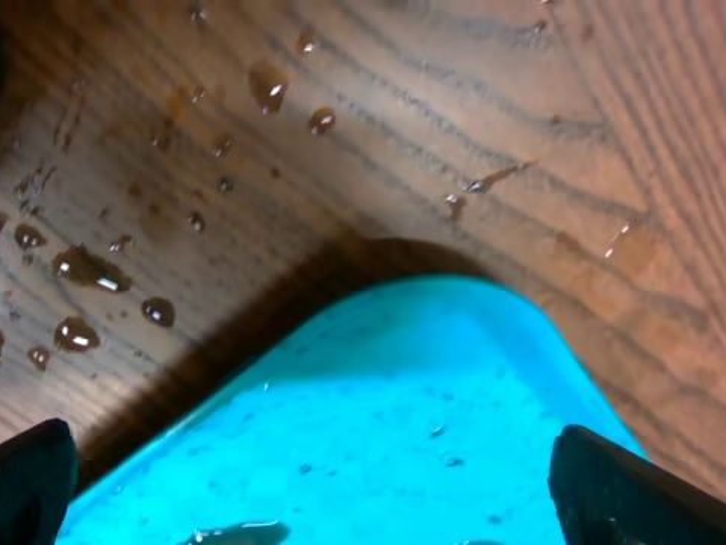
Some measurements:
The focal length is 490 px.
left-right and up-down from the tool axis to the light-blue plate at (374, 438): right: 2 cm, down: 4 cm
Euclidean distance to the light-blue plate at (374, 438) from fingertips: 7 cm
